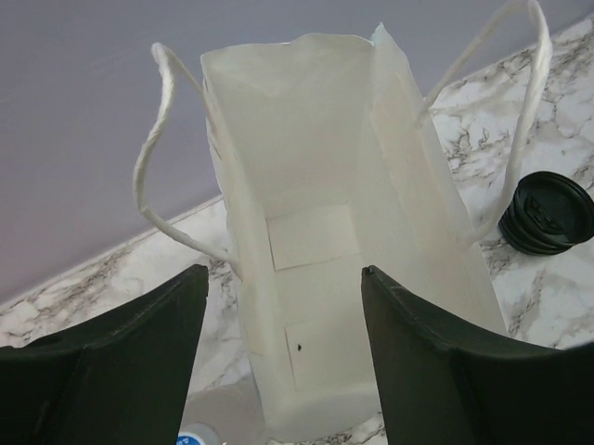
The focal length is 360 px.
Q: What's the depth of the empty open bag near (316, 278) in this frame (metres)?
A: 0.439
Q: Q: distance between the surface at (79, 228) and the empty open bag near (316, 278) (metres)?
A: 0.277
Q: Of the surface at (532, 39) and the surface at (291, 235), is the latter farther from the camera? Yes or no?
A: no
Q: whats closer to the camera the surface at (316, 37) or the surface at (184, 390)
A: surface at (184, 390)
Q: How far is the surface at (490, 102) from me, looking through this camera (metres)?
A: 0.522
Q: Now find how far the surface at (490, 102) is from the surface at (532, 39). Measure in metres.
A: 0.134
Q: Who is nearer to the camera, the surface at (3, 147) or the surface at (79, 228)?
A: surface at (3, 147)
